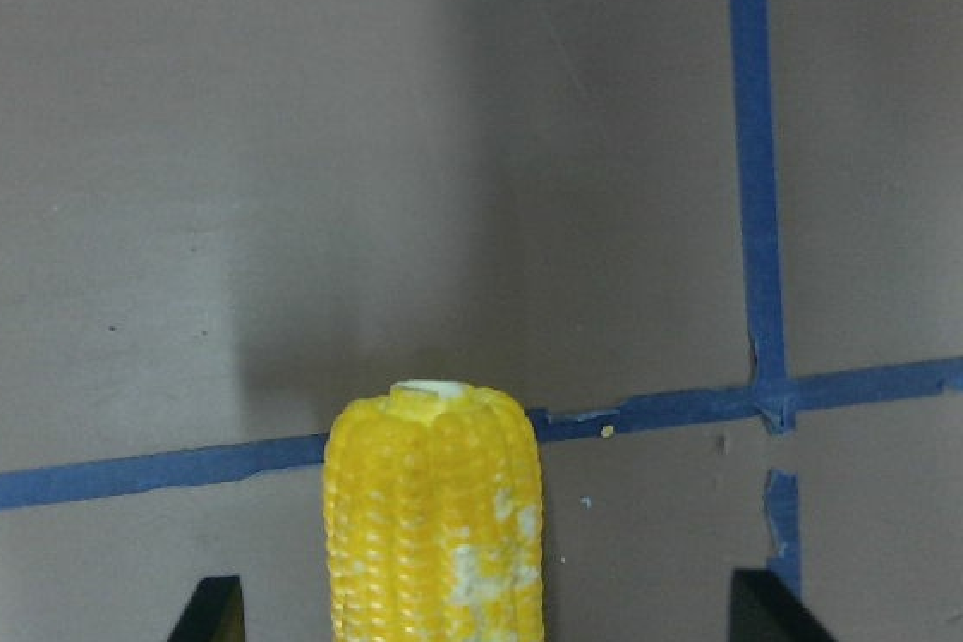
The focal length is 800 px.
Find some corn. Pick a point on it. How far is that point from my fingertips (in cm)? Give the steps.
Where the fingertips would meet: at (480, 592), depth ≈ 16.0 cm
Corn: at (431, 474), depth ≈ 17.2 cm
Forward = object depth - fingertip depth = 17.2 - 16.0 = 1.2 cm
Right of the fingertips ≈ -1.0 cm
Down from the fingertips ≈ -2.1 cm
Distance = sqrt(forward^2 + right^2 + down^2) = sqrt(1.2^2 + (-1.0)^2 + (-2.1)^2) = 2.6 cm
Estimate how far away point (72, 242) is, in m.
0.202
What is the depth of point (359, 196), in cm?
20.5
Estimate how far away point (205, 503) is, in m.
0.214
